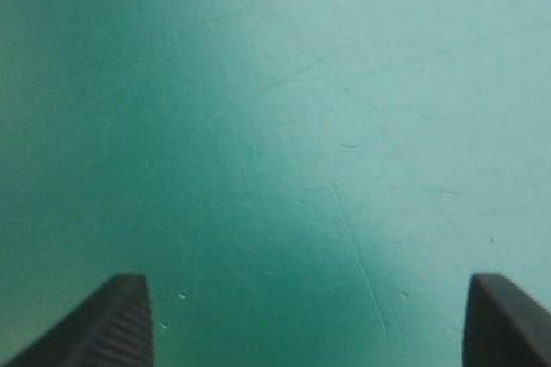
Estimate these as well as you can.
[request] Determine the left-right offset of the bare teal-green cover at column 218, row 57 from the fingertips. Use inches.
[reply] left 1.5 in
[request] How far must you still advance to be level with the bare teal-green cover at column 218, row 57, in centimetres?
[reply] 18.0 cm
